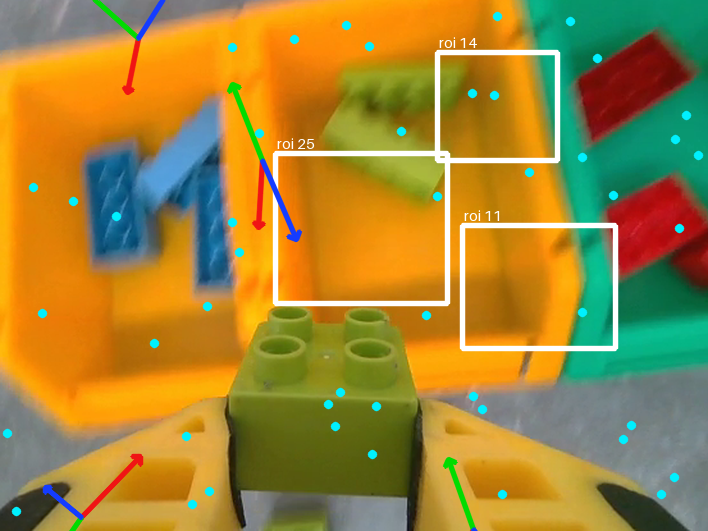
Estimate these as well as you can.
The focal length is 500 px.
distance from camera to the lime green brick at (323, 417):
8 cm.
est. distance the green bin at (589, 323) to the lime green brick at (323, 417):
15 cm.
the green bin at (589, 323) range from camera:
20 cm.
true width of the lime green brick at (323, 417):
3 cm.
